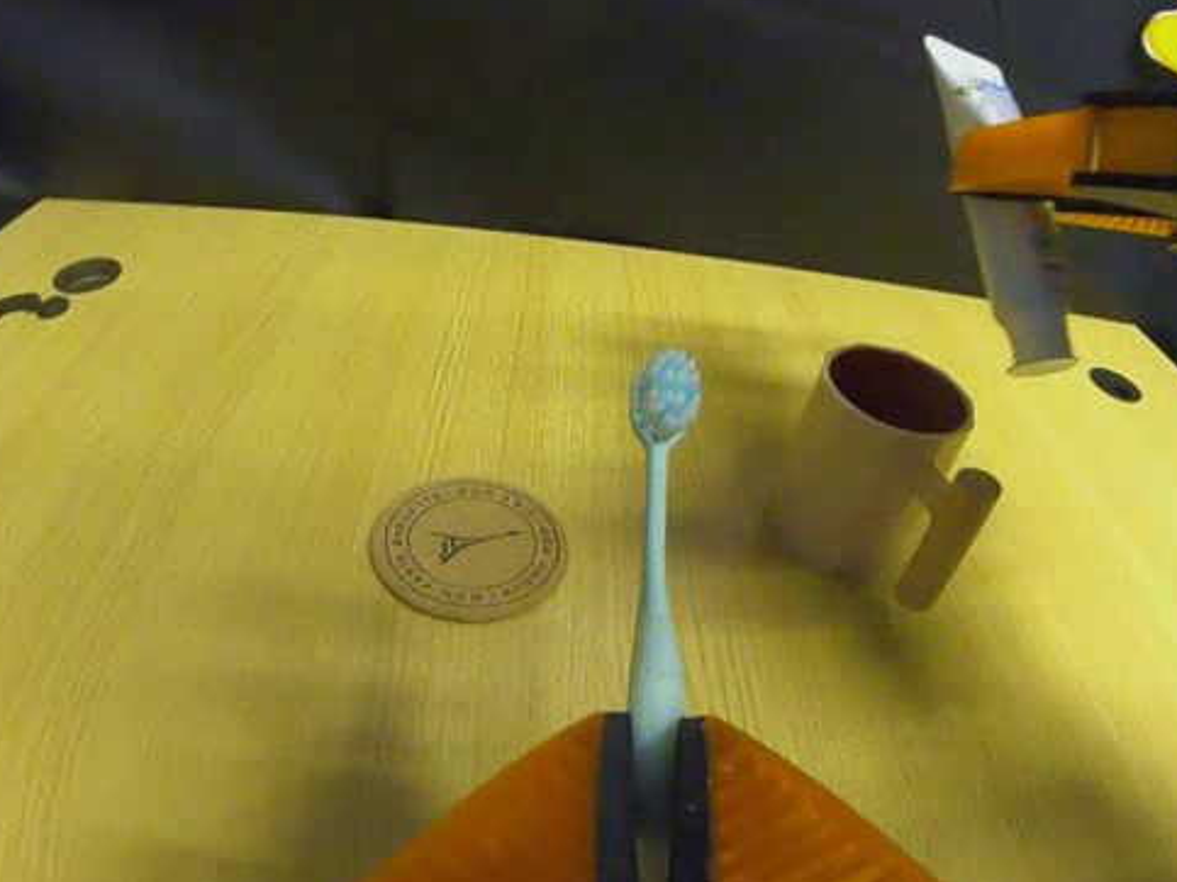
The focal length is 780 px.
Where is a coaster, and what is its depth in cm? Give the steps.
Position in the image: (469, 549)
Edge pixels: (366, 550), (566, 550)
Size in pixels = 566 - 366 = 200 px
Real size ≈ 8.9 cm
Depth = focal length · real size / size in pixels = 780 · 8.9 / 200 = 34.7 cm
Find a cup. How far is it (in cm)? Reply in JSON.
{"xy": [878, 464], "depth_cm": 32.1}
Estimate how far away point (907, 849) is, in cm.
23.6
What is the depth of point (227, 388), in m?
0.384
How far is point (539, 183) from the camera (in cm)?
56.9
